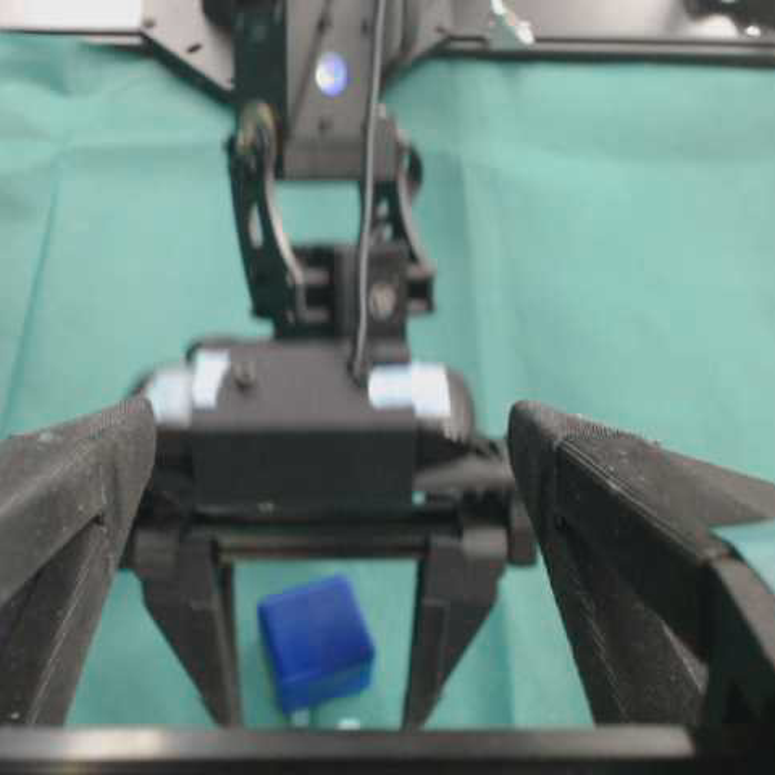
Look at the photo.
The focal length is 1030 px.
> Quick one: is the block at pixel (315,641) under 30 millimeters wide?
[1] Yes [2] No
[2] No
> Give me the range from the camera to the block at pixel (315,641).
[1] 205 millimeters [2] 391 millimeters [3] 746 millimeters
[2] 391 millimeters
